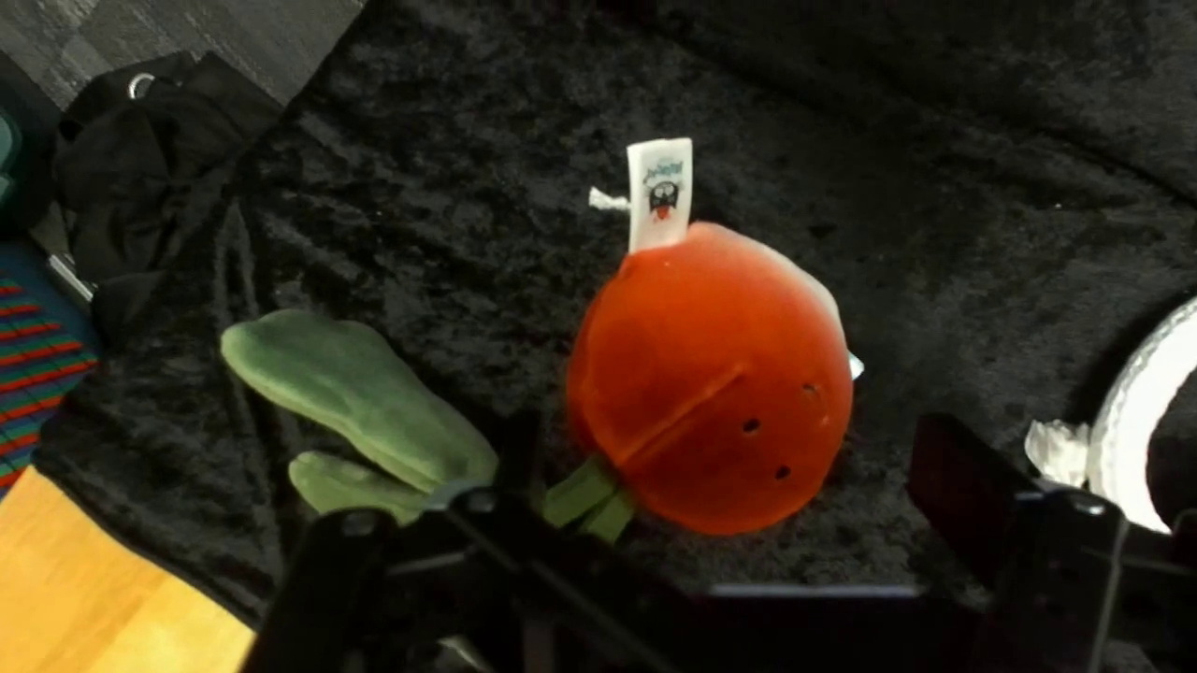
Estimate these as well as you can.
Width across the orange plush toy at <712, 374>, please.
Around 66 mm
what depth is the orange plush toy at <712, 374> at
Around 148 mm
